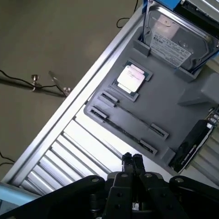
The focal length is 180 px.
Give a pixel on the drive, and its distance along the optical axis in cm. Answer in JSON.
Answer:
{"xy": [178, 38], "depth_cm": 22.7}

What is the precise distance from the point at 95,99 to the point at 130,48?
0.394 feet

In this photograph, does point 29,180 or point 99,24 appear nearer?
point 29,180

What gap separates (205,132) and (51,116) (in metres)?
1.228

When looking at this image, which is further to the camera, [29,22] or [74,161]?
[29,22]

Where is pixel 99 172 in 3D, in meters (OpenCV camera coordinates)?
(-0.020, 0.124, 0.352)

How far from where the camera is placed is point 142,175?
111mm

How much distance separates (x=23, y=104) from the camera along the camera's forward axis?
137.7 cm

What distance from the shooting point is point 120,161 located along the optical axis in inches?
13.72

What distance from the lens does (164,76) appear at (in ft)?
1.096

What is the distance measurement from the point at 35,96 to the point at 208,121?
131.7 centimetres

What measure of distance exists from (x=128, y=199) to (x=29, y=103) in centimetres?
142.7

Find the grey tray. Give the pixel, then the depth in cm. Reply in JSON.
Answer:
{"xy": [173, 100], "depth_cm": 32.9}

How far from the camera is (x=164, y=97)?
1.086 feet

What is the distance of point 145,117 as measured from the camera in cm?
33.3

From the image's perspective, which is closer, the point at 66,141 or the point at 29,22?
the point at 66,141

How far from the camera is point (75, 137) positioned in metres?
0.363

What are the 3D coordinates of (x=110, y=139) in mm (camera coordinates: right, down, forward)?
(2, 59, 352)

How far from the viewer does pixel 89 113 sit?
35.1cm
